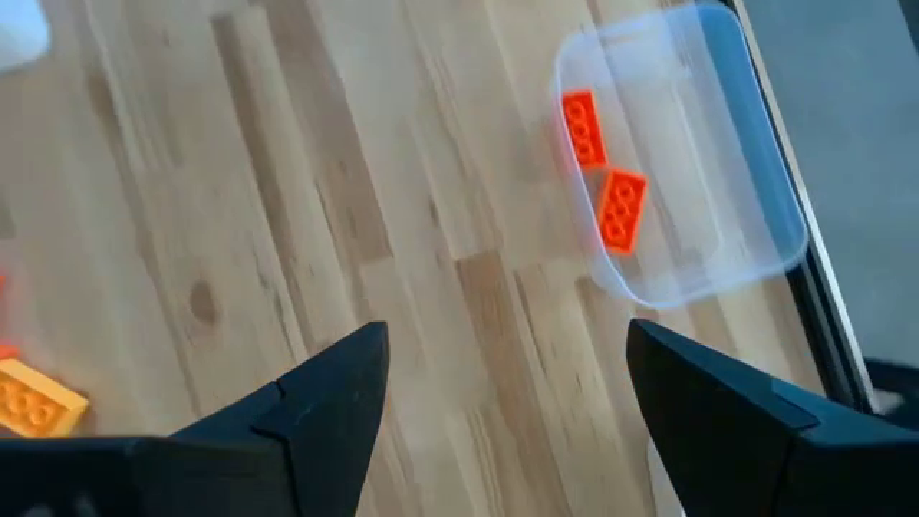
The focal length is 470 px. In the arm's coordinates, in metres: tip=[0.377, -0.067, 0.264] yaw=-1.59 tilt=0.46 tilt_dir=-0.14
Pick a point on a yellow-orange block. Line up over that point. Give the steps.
Yellow-orange block: pixel (43, 408)
Where the gripper would land: (460, 314)
Gap right in the picture ~ -0.302 m
Gap up in the picture ~ -0.068 m
Picture right, in the arm's axes = (cos(yaw), sin(yaw)) = (cos(-1.59), sin(-1.59)) = (-0.019, -1.000)
Picture up, in the arm's axes = (-sin(yaw), cos(yaw)) = (1.000, -0.019)
Move = gap right * picture right + gap up * picture up = -0.302 * (-0.019, -1.000) + (-0.068) * (1.000, -0.019) = (-0.062, 0.303) m
Goal = tip + move = (0.377, -0.067) + (-0.062, 0.303) = (0.315, 0.236) m
Distance to move = sqrt((-0.062)**2 + 0.303**2) = 0.309 m
Lined up already (within 0.02 m)? 0.309 >= 0.02, so no
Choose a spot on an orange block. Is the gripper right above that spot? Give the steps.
Orange block: pixel (623, 194)
Where the gripper would land: (460, 314)
Gap right in the picture ~ 0.136 m
Gap up in the picture ~ 0.101 m
Picture right, in the arm's axes = (cos(yaw), sin(yaw)) = (cos(-1.59), sin(-1.59)) = (-0.019, -1.000)
Picture up, in the arm's axes = (-sin(yaw), cos(yaw)) = (1.000, -0.019)
Move = gap right * picture right + gap up * picture up = 0.136 * (-0.019, -1.000) + 0.101 * (1.000, -0.019) = (0.098, -0.138) m
Goal = tip + move = (0.377, -0.067) + (0.098, -0.138) = (0.475, -0.205) m
Distance to move = sqrt(0.098**2 + (-0.138)**2) = 0.169 m
Lined up (within 0.02 m)? 0.169 >= 0.02, so no
